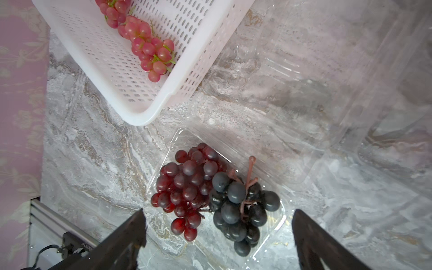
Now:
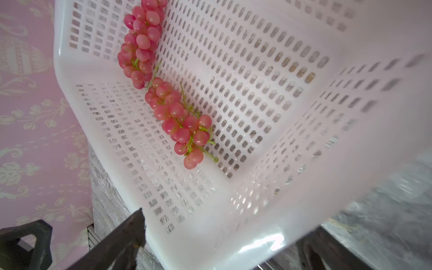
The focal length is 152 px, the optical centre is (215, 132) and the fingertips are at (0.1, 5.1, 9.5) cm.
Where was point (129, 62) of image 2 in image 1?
[106, 1]
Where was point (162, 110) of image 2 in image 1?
[133, 28]
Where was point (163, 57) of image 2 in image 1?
[137, 3]
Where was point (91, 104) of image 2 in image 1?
[67, 24]
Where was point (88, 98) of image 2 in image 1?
[65, 20]
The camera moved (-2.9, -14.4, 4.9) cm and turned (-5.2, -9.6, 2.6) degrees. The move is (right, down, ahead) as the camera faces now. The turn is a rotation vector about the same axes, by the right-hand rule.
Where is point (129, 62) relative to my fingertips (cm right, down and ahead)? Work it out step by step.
Match in image 1: (106, 1)
Lens distortion: small, but non-square pixels can throw off triangulation
Depth by eye ~ 24.8 cm
Right of the camera ~ -14.1 cm
Down from the camera ~ -10.6 cm
Offset = (right, down, depth) - fingertips = (-14.1, -10.6, 24.8) - (0.1, 5.1, 9.5) = (-14.2, -15.7, 15.3) cm
Between the fingers? no
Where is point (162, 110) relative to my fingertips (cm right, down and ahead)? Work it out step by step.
Match in image 1: (133, 28)
Lens distortion: small, but non-square pixels can throw off triangulation
Depth by eye ~ 19.3 cm
Right of the camera = (x - centre x) * depth / focal length = (162 - 215) * 19.3 / 152 = -6.7 cm
Down from the camera = (y - centre y) * depth / focal length = (110 - 132) * 19.3 / 152 = -2.8 cm
Offset = (right, down, depth) - fingertips = (-6.7, -2.8, 19.3) - (0.1, 5.1, 9.5) = (-6.8, -7.9, 9.8) cm
Between the fingers? no
